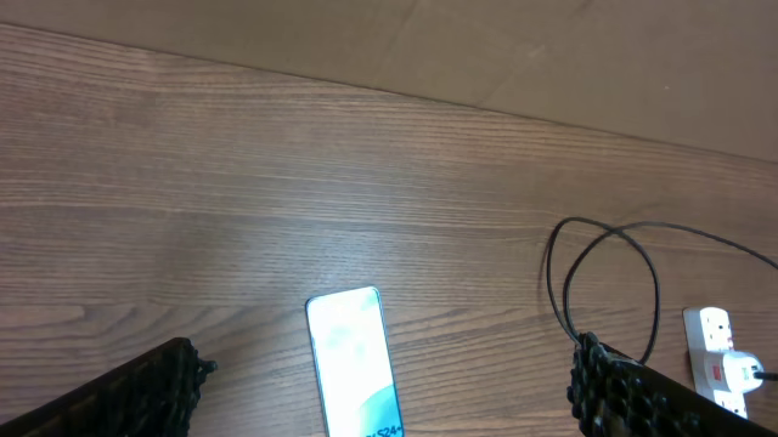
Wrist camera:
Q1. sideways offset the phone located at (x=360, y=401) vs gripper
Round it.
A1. left: 3 cm

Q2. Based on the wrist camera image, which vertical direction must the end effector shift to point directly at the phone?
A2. down

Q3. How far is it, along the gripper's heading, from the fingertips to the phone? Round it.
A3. 20 cm

